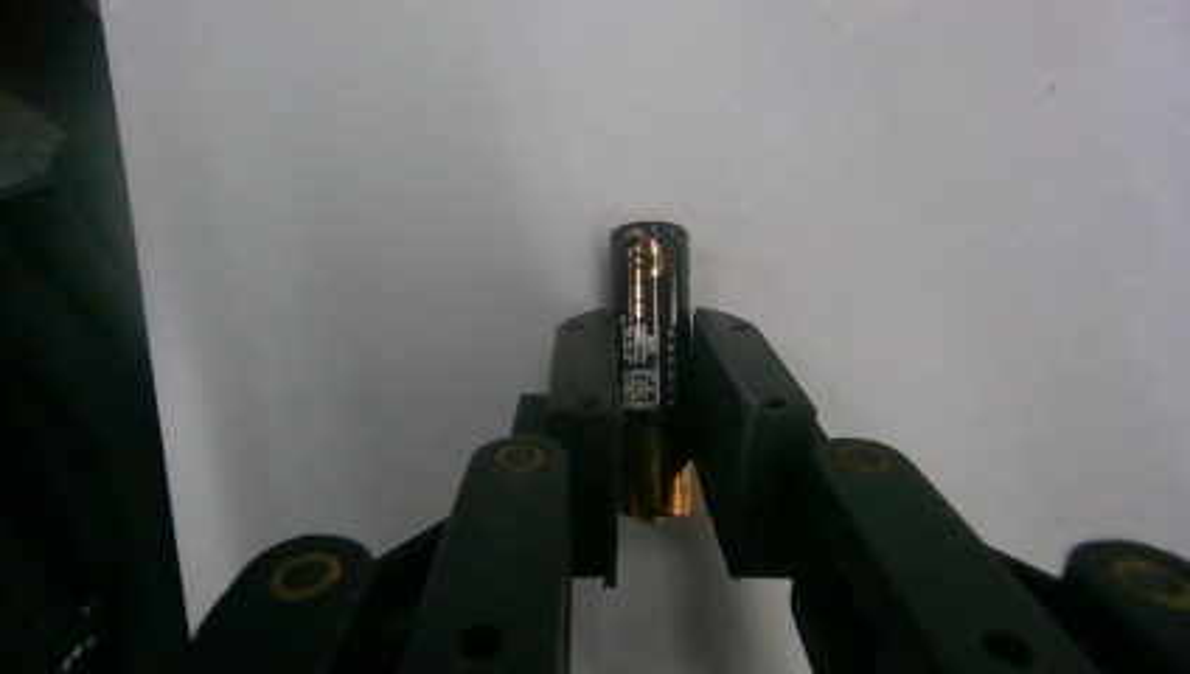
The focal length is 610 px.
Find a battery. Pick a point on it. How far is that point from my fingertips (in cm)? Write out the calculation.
Where the fingertips would meet: at (642, 372), depth ~ 11.2 cm
Battery: at (649, 245), depth ~ 9.2 cm
Forward = object depth - fingertip depth = 9.2 - 11.2 = -2.0 cm
Right of the fingertips ~ 0.0 cm
Down from the fingertips ~ -2.0 cm
Total distance = sqrt(forward**2 + right**2 + down**2) = sqrt((-2.0)**2 + 0.0**2 + (-2.0)**2) = 2.8 cm
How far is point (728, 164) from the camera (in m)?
0.12
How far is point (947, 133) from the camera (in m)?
0.12
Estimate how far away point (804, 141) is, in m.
0.12
